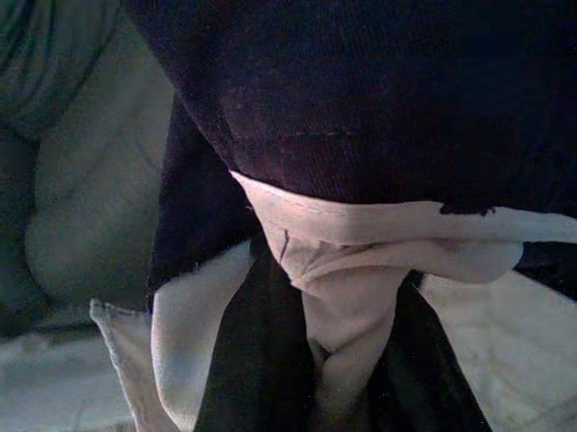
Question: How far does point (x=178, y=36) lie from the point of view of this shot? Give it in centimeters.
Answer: 5.9

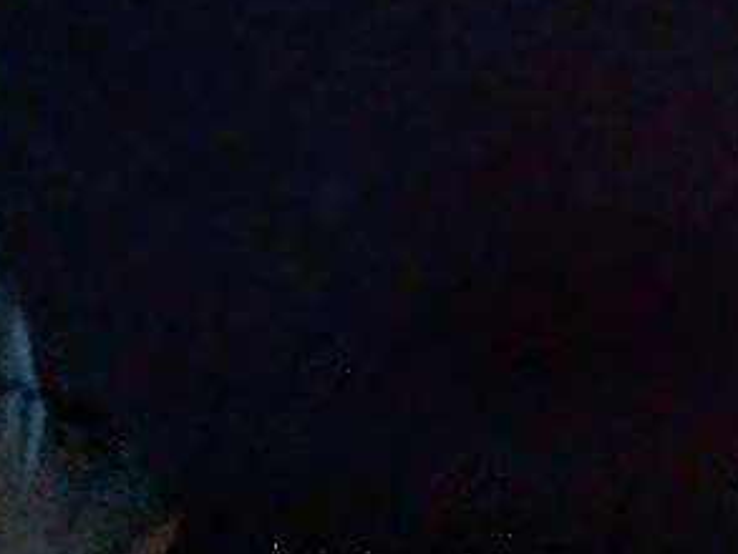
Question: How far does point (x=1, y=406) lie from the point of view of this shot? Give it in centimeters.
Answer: 7.4

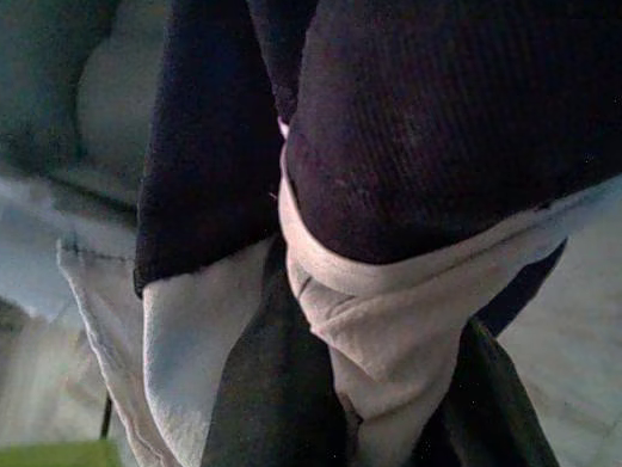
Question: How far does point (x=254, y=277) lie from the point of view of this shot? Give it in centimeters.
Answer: 9.6

